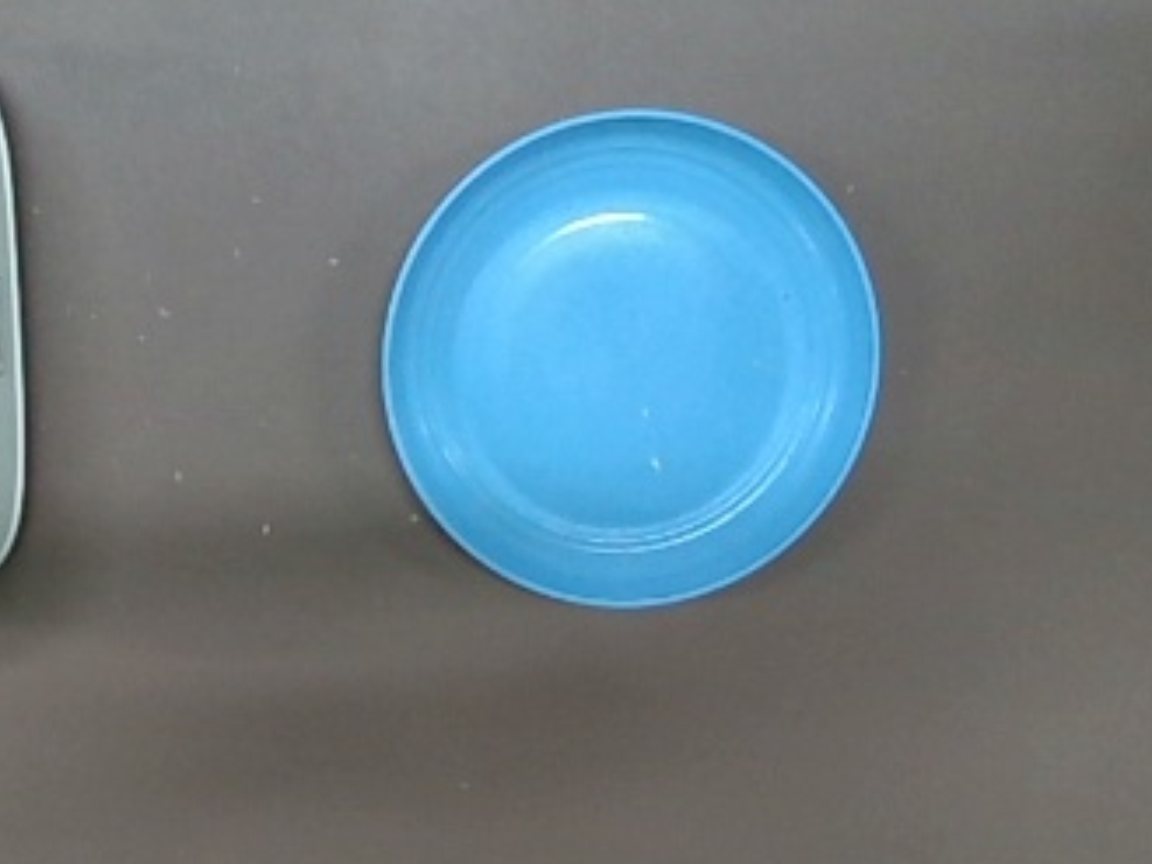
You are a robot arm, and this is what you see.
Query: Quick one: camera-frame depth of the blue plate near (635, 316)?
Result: From the viewpoint of this photo, the blue plate near (635, 316) is 550mm away.
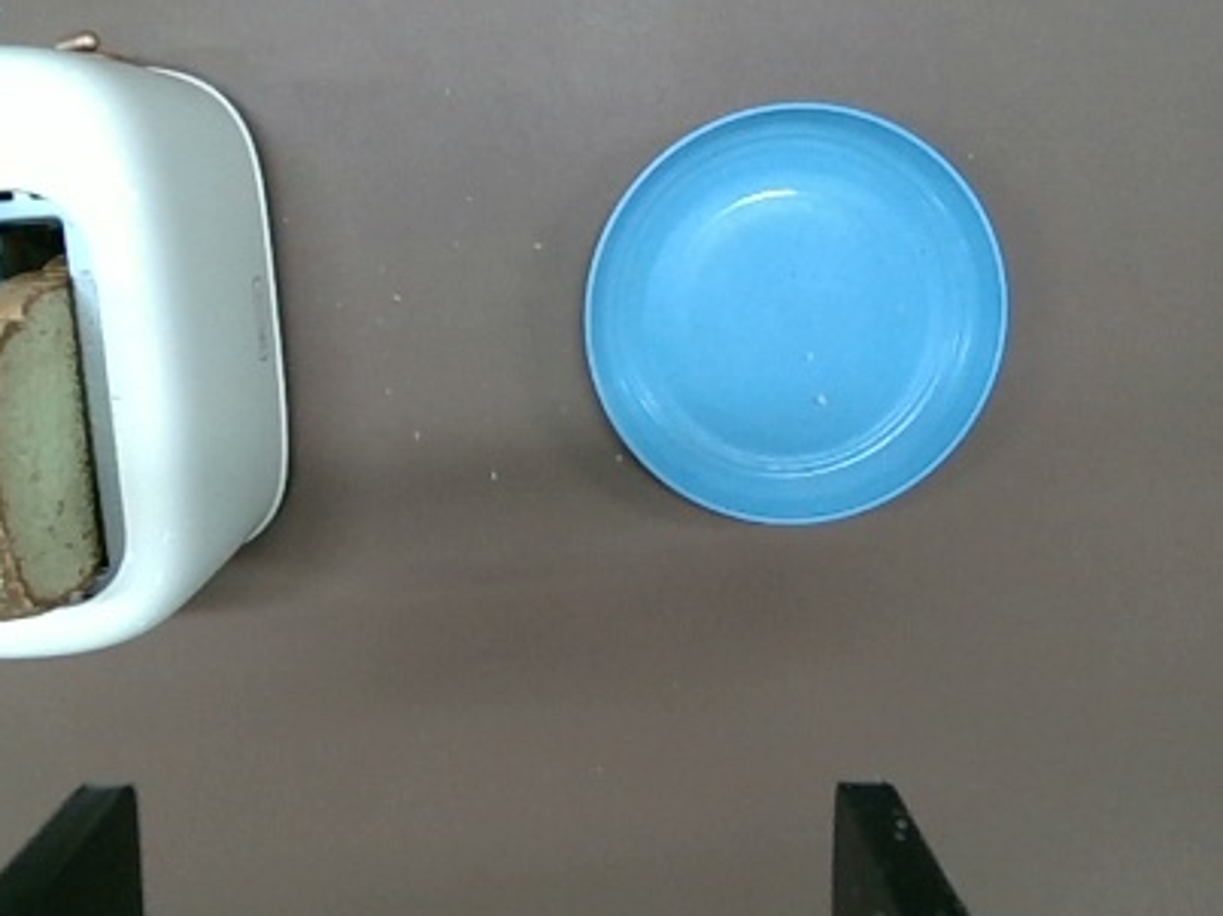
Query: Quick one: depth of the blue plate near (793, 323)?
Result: From the viewpoint of this photo, the blue plate near (793, 323) is 565mm away.
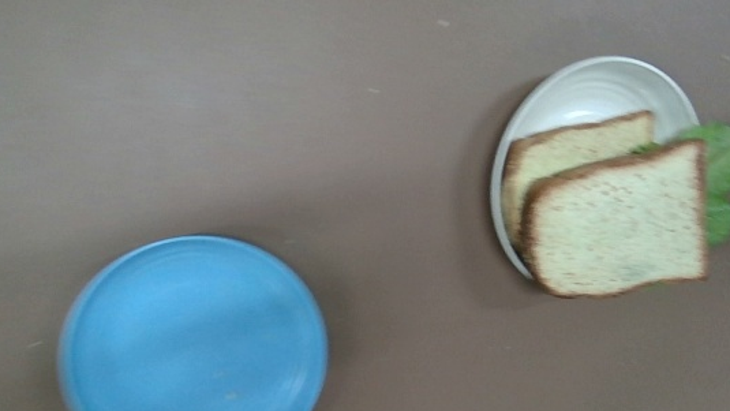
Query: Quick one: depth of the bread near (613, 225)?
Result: From the viewpoint of this photo, the bread near (613, 225) is 420mm away.
